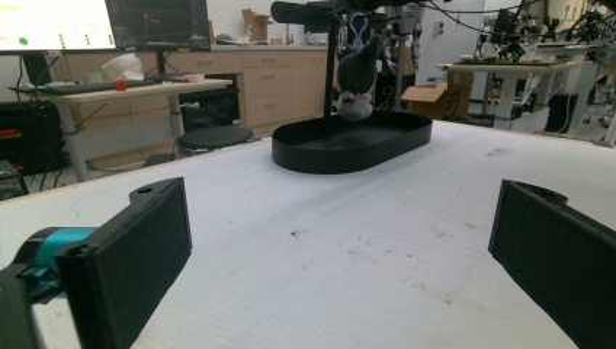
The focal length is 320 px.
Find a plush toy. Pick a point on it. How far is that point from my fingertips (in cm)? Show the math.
Where the fingertips would meet: pixel (335, 194), depth ~ 11.4 cm
Plush toy: pixel (358, 71), depth ~ 47.6 cm
Ahead = object depth - fingertip depth = 47.6 - 11.4 = 36.2 cm
Right of the fingertips ~ 6.5 cm
Down from the fingertips ~ -16.2 cm
Total distance = sqrt(ahead**2 + right**2 + down**2) = sqrt(36.2**2 + 6.5**2 + (-16.2)**2) = 40.2 cm
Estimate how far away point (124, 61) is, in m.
1.586
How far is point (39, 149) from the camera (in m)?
2.066
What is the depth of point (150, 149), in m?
2.460
